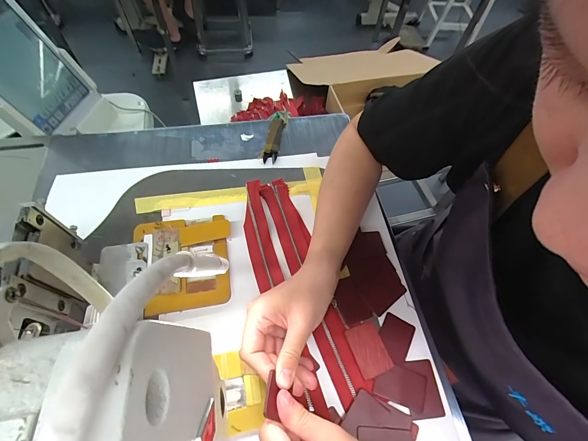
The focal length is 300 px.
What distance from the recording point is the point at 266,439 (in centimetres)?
22.2

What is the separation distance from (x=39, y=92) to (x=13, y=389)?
0.61 metres

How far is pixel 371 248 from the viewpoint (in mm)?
380

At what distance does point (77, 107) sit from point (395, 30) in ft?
6.77

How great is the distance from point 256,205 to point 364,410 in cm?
25.3

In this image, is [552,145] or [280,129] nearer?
[552,145]

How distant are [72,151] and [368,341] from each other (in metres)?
0.47

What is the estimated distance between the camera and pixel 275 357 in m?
0.27

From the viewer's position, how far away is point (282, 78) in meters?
1.01

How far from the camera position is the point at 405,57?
107.9 centimetres

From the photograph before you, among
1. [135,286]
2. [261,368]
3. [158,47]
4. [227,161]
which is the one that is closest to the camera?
[135,286]

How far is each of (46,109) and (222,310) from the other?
48.8 cm

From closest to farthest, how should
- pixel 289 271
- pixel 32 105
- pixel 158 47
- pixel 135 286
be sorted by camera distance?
pixel 135 286 → pixel 289 271 → pixel 32 105 → pixel 158 47

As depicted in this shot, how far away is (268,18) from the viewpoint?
7.435ft

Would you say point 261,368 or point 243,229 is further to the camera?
point 243,229

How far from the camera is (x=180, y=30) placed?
1.76 metres

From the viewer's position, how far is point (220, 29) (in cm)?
210.0

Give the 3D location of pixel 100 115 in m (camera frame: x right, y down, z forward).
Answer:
(-0.391, -0.211, 0.600)

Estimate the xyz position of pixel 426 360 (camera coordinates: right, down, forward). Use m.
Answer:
(0.142, 0.150, 0.319)

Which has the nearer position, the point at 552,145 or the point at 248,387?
the point at 552,145

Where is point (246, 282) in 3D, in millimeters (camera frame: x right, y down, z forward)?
(-56, 73, 350)

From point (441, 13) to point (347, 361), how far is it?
2746 mm

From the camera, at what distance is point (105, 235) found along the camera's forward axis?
0.36 meters
